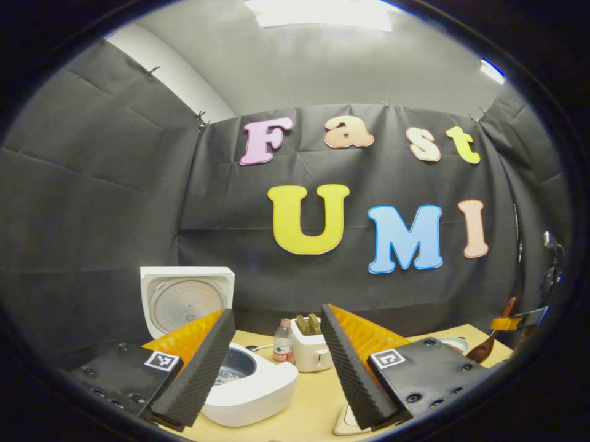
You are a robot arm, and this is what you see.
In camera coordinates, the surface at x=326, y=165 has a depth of 87.1 centimeters.
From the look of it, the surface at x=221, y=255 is 87.3 centimeters from the camera.
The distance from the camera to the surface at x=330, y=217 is 80.2 centimeters.
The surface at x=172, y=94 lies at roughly 82.1 centimeters from the camera.
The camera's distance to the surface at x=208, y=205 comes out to 96.8 centimeters.
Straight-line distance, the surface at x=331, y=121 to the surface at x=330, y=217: 60.5 centimeters.
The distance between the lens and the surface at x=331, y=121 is 92.3 centimeters.
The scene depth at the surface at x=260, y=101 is 226.7 centimeters.
